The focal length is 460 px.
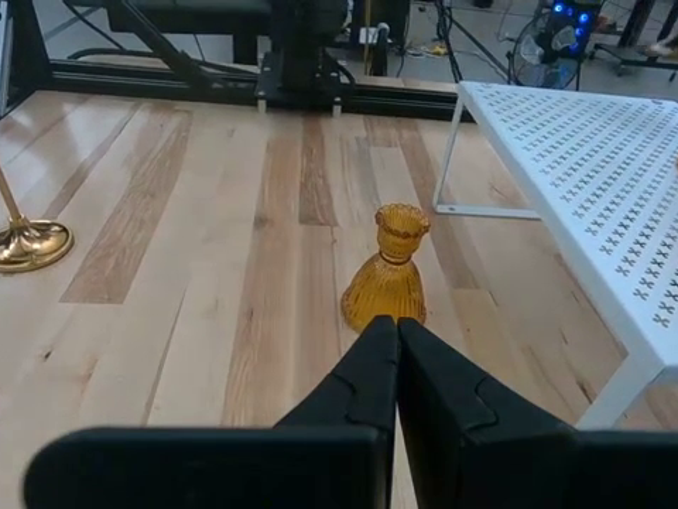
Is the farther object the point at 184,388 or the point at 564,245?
the point at 184,388

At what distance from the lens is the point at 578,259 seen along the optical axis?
227 millimetres

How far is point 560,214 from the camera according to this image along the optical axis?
0.249 metres

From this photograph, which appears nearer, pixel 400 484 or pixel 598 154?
pixel 400 484

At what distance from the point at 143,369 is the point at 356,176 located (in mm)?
316

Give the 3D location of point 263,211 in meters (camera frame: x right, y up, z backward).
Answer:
(-0.073, 0.042, -0.455)

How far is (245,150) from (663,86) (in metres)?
3.925

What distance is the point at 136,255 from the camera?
38.9 centimetres

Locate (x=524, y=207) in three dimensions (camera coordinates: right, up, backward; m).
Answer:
(0.208, 0.053, -0.510)

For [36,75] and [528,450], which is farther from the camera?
[36,75]

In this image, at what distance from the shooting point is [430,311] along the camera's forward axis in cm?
37.0

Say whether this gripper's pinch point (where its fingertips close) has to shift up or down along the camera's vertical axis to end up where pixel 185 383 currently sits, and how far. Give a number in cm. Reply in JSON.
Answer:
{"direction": "down", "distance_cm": 6.4}

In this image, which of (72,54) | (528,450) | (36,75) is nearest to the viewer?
(528,450)

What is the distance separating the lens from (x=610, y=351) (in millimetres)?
355

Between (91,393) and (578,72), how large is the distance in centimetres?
373.6

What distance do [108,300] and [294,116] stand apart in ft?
1.255

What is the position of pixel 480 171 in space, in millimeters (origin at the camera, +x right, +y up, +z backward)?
(175, 102, -563)

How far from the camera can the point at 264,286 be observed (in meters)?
0.375

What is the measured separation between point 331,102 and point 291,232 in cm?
29.2

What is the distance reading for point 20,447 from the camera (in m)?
0.258

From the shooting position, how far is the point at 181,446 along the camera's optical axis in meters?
0.035

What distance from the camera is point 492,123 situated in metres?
0.340

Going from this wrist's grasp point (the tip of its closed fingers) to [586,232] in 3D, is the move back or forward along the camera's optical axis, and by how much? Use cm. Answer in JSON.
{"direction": "forward", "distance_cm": 12.7}

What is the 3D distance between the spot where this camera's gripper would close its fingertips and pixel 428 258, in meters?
0.323

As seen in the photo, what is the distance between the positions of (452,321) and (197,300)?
0.200 m

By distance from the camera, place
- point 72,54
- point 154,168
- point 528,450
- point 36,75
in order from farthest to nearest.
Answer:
point 72,54 > point 36,75 > point 154,168 > point 528,450

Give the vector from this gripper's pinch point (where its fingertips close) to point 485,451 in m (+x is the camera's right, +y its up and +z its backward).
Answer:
(0.002, -0.003, 0.058)
